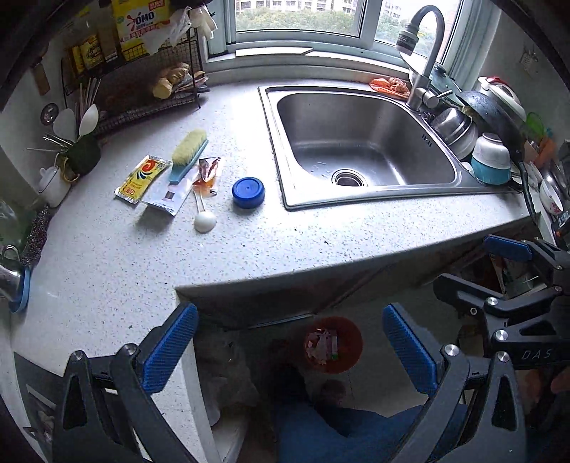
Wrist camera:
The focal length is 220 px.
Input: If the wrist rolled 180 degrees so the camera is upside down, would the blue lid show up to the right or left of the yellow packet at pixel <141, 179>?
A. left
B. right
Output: A
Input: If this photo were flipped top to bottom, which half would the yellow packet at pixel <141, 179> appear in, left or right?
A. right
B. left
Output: B
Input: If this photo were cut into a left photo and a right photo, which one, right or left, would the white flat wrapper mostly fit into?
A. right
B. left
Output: B
